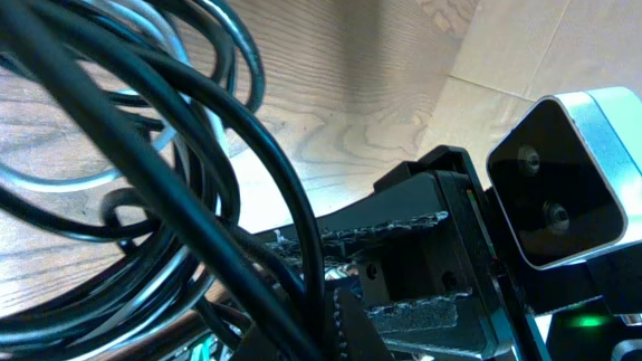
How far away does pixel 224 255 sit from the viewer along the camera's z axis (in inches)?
2.45

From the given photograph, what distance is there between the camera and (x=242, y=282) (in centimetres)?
6.2

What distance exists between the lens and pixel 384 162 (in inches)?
28.46

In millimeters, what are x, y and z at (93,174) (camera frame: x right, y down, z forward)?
(-133, -3, 208)

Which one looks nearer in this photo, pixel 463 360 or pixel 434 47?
pixel 463 360

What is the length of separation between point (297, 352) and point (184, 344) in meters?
0.326

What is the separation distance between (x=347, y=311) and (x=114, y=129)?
0.057 m

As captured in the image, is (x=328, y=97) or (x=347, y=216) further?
(x=328, y=97)

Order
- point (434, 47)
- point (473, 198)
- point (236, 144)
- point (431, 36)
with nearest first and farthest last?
point (473, 198) < point (236, 144) < point (431, 36) < point (434, 47)

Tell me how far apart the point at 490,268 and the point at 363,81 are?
0.379m

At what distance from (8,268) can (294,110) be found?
0.253 metres

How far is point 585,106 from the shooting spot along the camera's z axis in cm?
9.6

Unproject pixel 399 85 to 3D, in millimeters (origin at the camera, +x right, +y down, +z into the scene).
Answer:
(128, -156, 598)

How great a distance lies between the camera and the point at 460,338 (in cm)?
11.8

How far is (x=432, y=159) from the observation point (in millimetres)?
164

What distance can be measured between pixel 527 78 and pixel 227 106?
0.866m

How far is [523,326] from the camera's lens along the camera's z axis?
0.129m

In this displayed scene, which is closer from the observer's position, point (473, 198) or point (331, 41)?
point (473, 198)

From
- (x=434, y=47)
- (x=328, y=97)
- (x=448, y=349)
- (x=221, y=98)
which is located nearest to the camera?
(x=221, y=98)

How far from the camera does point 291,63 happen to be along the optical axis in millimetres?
326

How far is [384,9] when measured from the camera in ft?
1.437

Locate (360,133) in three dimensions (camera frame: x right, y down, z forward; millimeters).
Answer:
(58, -70, 546)

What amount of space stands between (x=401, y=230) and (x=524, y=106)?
79.4 centimetres
